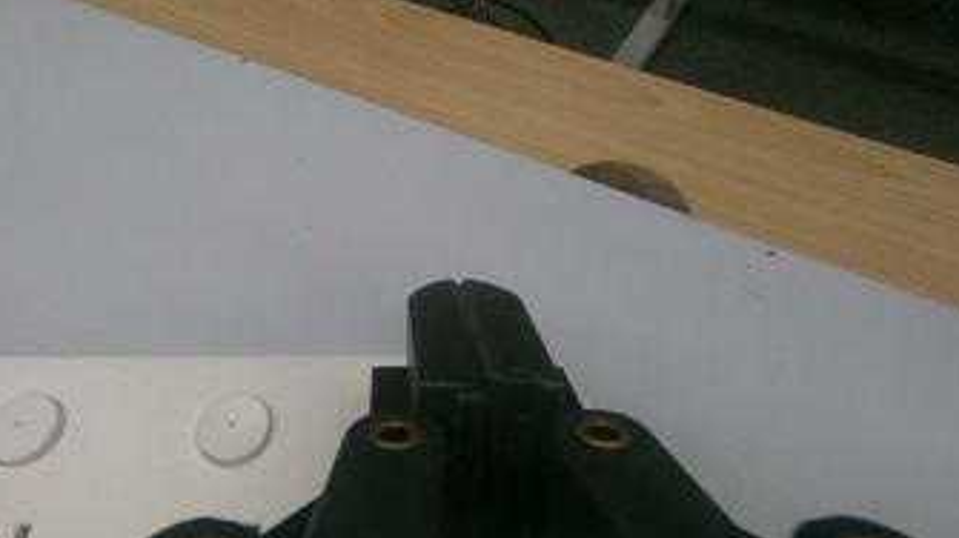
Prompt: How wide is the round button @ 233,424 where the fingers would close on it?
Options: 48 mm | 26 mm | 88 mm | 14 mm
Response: 14 mm

